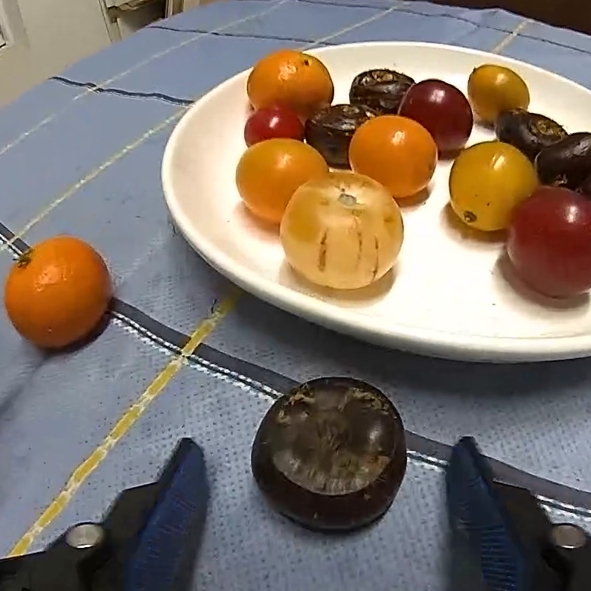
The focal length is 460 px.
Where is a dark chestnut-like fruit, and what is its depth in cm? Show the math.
Position in the image: (328, 452)
Edges: (296, 523), (366, 383)
Size in the image = sqrt((366 - 296)^2 + (523 - 383)^2) = 157 px
Real size: about 4.2 cm
Distance = focal length * real size / size in the image = 460 * 4.2 / 157 = 12.3 cm
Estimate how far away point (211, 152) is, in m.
0.203
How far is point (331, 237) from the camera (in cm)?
13.7
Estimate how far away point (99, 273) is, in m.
0.158
